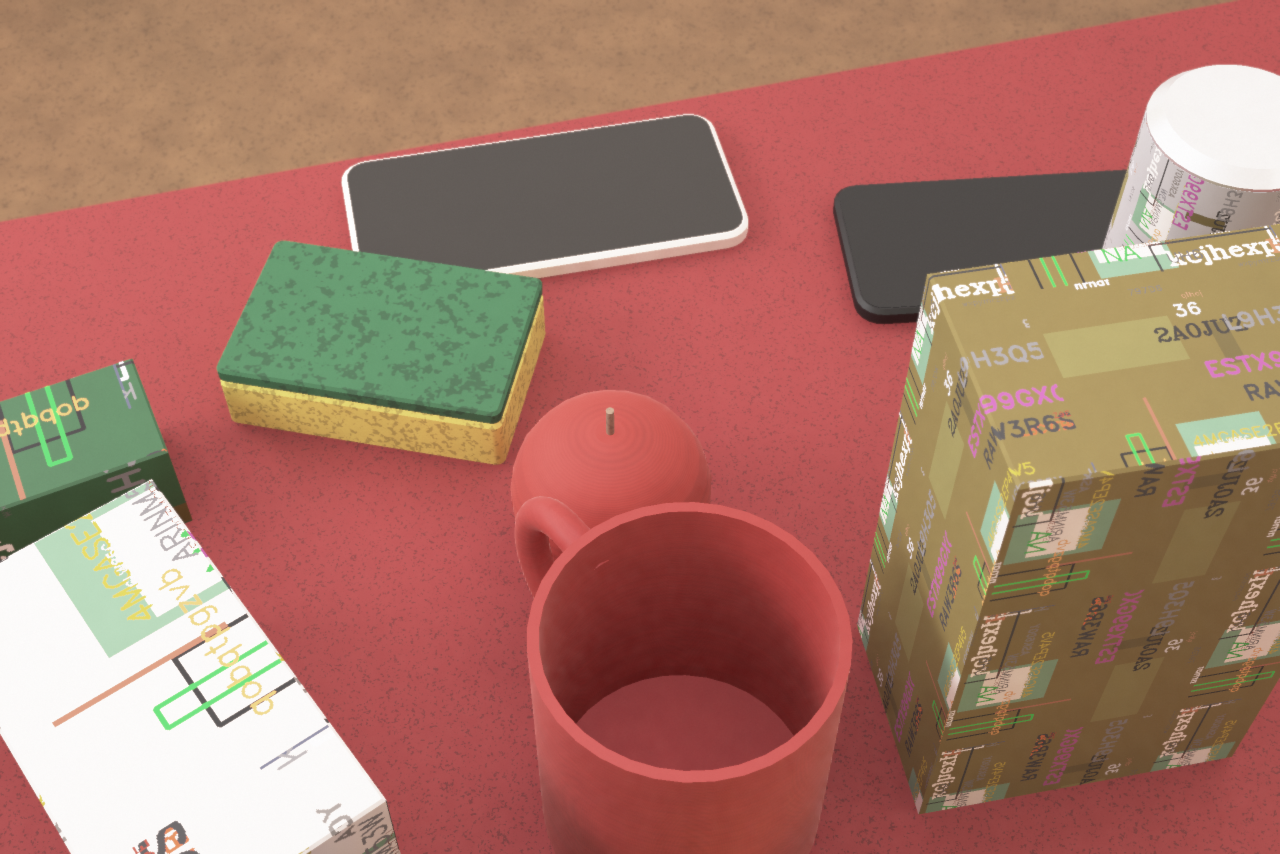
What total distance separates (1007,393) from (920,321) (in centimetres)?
4.2

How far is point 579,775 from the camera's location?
40.9 cm

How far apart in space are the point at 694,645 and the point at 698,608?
21 millimetres

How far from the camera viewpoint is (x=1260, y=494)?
0.377m

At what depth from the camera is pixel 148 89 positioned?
213.1cm

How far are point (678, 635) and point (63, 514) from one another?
0.645 ft

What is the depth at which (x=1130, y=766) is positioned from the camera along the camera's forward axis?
48.3 cm

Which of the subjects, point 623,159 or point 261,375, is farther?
point 623,159

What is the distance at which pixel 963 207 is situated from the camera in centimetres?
62.8

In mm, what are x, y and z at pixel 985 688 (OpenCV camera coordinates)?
(89, 68, 426)

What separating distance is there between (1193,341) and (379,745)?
0.859 ft

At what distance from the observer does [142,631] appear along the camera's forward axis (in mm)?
427

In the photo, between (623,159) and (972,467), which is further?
(623,159)

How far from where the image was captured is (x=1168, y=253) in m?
0.400

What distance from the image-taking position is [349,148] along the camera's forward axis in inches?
81.17

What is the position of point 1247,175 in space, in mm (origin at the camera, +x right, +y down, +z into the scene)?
(169, -70, 458)

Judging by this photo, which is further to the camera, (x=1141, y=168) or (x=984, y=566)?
(x=1141, y=168)
